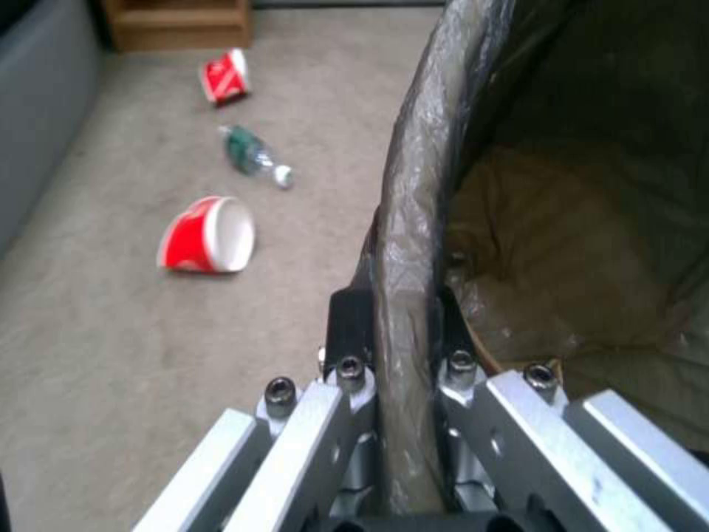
how far past point (21, 174) is point (199, 113), depth-wise
Answer in a sentence.
The distance from the camera to point (199, 113) exceeds that to point (21, 174) by 10.9 inches.
So which is further, point (76, 500) or point (266, 364)? Answer in a sentence.
For point (76, 500) versus point (266, 364), the deeper object is point (266, 364).
i need the depth for point (68, 304)
Answer in a sentence.
Relative to the camera, point (68, 304) sits at a depth of 21.5 inches.
Which one's nearer, point (185, 106) or point (462, 63)? Answer in a sentence.
Measured from the camera, the closer of point (185, 106) and point (462, 63) is point (462, 63).
Work out how far point (185, 106) is from point (199, 113). Answer in a sentence.
The Euclidean distance from point (185, 106) to point (199, 113) measures 2.2 inches.
Point (462, 63) is how far from point (266, 364)? Answer in a sentence.
Going straight from point (266, 364) to point (462, 63) covers 17.8 inches.
